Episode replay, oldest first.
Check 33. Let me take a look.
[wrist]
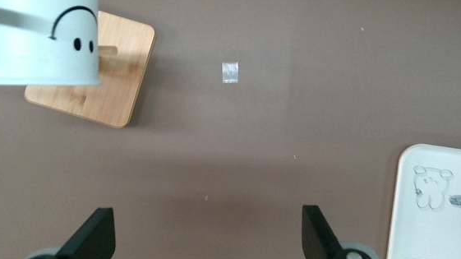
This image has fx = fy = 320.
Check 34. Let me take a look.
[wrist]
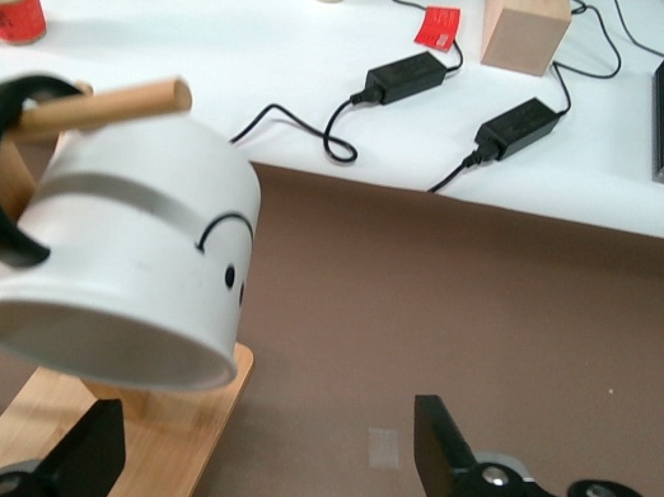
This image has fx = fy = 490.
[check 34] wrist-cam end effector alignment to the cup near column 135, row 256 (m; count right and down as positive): -0.042, -0.053
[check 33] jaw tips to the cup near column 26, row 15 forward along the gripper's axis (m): 0.048
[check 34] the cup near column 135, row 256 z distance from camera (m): 0.154
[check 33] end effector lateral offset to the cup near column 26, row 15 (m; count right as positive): -0.121
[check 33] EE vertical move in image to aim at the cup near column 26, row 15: up
